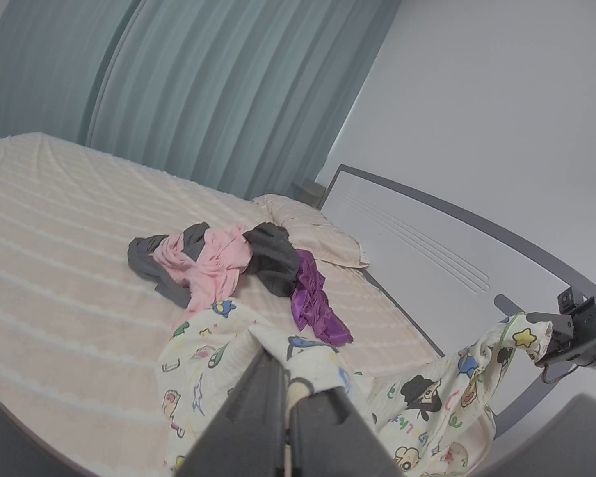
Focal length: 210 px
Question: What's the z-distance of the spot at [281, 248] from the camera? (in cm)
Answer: 49.7

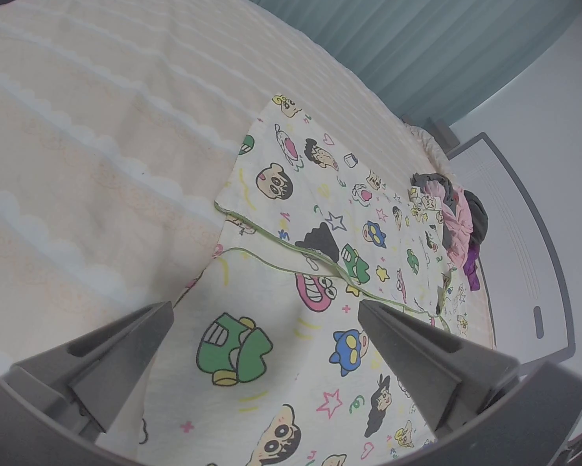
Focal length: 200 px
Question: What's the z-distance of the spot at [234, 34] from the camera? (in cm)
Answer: 30.1

